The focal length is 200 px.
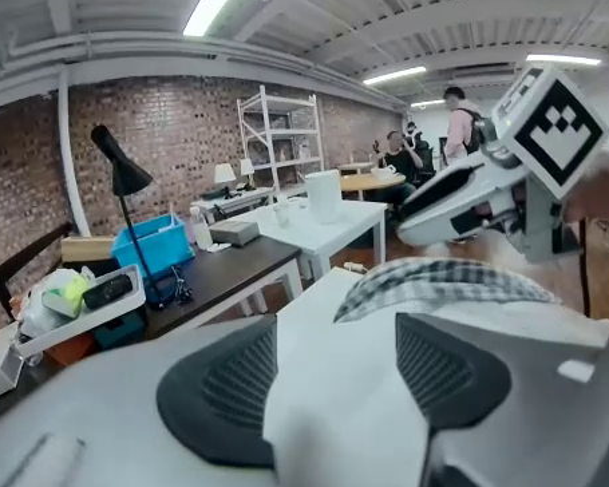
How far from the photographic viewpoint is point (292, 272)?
29.86 inches

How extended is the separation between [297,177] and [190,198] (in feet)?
5.868

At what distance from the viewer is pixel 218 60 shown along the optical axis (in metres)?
2.075

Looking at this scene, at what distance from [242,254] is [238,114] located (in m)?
2.657

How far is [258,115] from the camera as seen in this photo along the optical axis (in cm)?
270.8

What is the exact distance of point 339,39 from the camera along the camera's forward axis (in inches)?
87.94

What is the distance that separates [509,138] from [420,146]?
11.811 ft

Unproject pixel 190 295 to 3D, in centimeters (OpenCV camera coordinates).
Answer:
(-33.3, 15.4, 56.9)

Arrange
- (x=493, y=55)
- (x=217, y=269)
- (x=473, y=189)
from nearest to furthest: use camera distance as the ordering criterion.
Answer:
(x=473, y=189), (x=217, y=269), (x=493, y=55)

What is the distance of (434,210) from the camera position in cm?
15.7

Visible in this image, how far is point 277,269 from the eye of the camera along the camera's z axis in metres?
0.700

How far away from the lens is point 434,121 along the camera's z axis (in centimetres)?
433.2

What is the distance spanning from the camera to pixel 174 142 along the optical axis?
2112 mm

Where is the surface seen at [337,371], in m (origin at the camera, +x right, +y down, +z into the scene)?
(0.049, 0.210, 0.306)

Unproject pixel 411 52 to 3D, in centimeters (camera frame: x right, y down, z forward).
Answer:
(194.9, -365.3, 252.9)

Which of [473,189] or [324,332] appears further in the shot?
[324,332]

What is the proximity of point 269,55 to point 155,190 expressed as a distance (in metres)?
2.258

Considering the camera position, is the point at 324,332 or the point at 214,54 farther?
the point at 214,54

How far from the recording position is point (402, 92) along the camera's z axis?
4.134 metres

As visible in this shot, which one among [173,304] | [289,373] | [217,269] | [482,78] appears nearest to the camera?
[289,373]

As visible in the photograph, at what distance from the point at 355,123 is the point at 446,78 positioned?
255.2 cm

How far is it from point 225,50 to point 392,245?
3075 millimetres

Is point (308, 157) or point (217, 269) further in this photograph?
point (308, 157)
